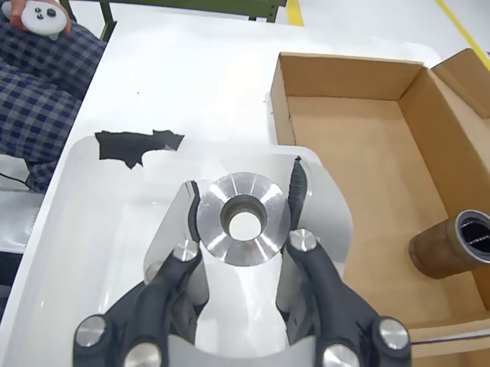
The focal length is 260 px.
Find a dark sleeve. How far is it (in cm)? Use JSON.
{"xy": [457, 244], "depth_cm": 22.2}
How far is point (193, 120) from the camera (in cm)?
34.7
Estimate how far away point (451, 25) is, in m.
1.99
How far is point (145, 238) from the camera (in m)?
0.27
